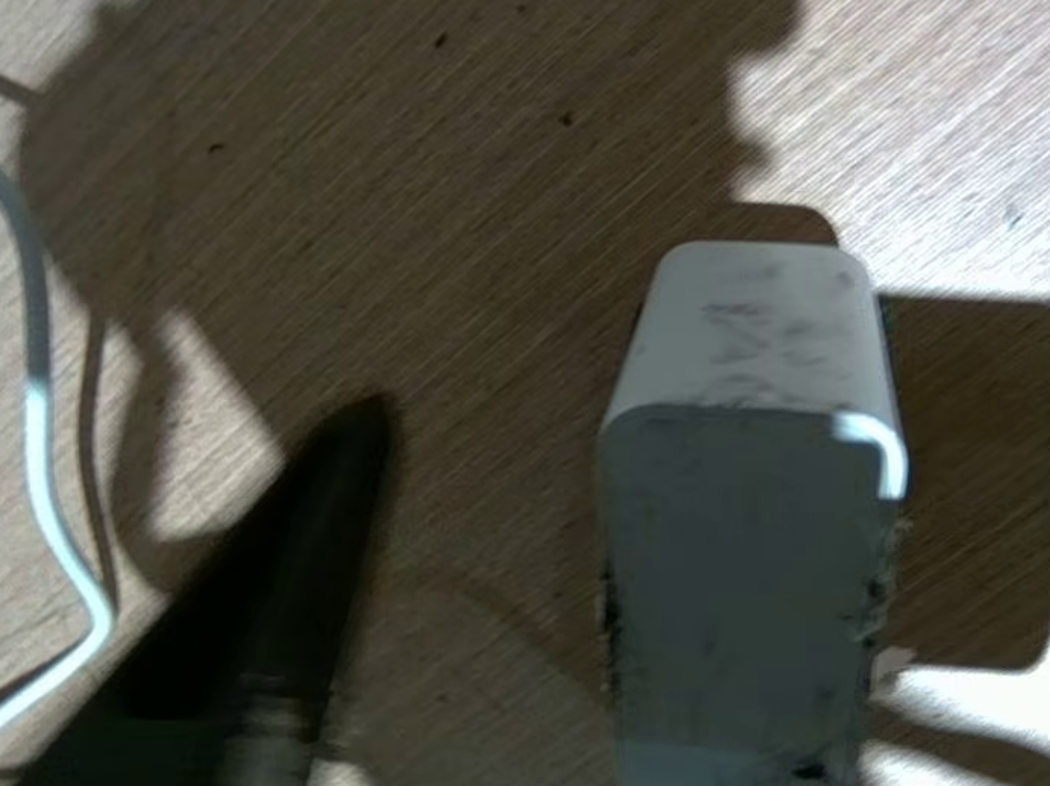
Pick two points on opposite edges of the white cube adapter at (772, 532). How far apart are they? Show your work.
Actual span ≈ 2.6 cm
Endpoints: (605, 532), (894, 532)
Apparent span = 894 - 605 = 289 px
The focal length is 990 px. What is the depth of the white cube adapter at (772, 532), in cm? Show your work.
Depth = focal length · actual span / apparent span = 990 · 2.6 / 289 = 8.9 cm
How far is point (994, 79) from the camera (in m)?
0.128
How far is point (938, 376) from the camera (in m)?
0.138
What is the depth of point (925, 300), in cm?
13.5
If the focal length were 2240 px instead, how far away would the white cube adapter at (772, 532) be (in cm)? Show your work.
Depth = focal length · actual span / apparent span = 2240 · 2.6 / 289 = 20.2 cm
